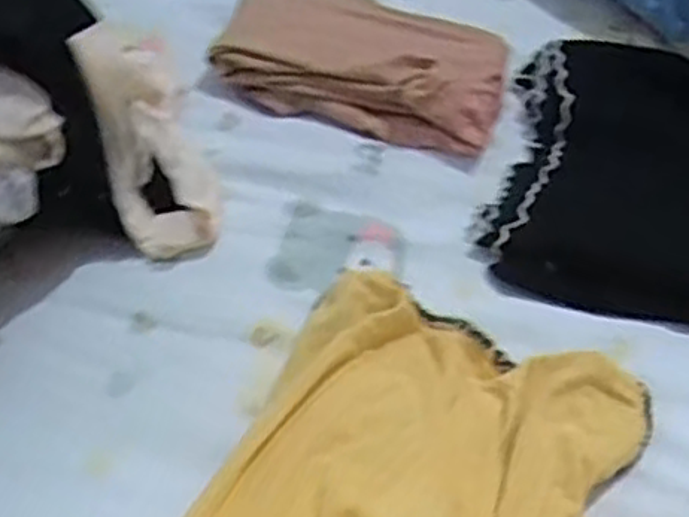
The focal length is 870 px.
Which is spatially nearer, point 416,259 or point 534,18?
point 416,259

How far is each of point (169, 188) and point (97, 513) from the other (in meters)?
0.251

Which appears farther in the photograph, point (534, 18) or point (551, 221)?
point (534, 18)

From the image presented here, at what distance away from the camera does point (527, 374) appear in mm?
552

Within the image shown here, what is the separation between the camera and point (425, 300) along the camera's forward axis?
62.5 centimetres

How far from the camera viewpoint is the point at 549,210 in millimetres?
680

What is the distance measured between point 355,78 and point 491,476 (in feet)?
1.196

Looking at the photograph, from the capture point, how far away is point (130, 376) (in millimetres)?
556

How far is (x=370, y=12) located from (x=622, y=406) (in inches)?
17.53

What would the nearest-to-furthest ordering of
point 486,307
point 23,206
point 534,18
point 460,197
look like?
point 23,206, point 486,307, point 460,197, point 534,18

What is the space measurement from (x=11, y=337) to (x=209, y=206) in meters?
0.169

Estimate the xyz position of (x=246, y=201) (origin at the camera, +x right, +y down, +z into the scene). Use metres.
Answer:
(-0.075, -0.043, 0.671)

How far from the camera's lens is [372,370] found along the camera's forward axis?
55.2cm

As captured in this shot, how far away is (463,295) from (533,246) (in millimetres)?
73

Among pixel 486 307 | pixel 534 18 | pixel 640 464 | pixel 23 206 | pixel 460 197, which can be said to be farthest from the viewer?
pixel 534 18

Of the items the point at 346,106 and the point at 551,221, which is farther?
the point at 346,106

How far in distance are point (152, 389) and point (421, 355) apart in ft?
0.570

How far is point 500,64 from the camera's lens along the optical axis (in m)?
0.781

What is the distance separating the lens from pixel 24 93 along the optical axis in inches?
18.96

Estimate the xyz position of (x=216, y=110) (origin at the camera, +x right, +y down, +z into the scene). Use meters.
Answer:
(-0.110, -0.127, 0.760)

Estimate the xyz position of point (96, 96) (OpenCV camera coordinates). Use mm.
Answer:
(-158, -103, 563)

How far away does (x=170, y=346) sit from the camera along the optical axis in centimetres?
57.7

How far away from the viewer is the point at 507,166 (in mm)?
728
